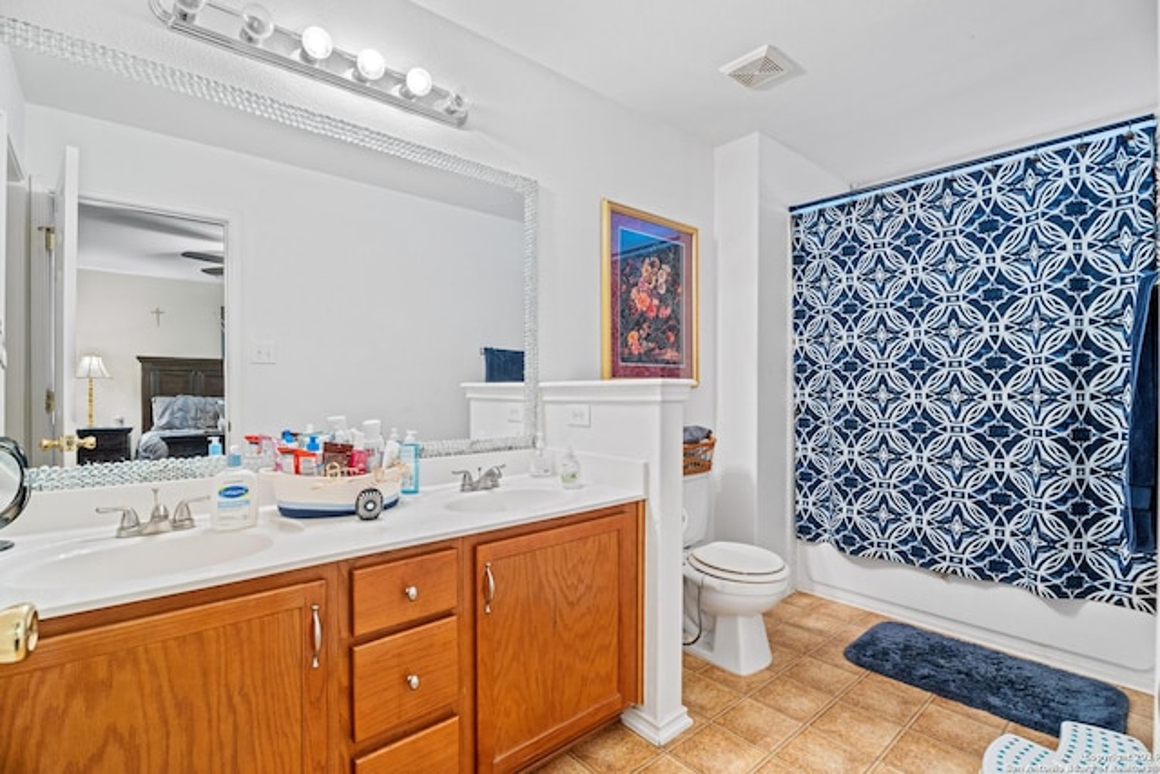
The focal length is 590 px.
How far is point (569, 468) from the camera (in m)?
1.981
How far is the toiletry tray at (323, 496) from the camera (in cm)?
149.0
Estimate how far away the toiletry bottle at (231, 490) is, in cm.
138.4
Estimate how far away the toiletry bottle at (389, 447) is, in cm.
169.2
